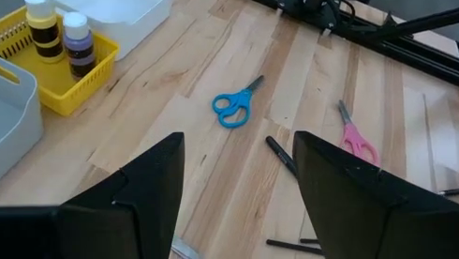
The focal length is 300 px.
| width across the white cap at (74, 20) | 2.5 cm |
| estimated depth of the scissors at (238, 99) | 45.4 cm |
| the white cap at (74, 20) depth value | 35.3 cm |
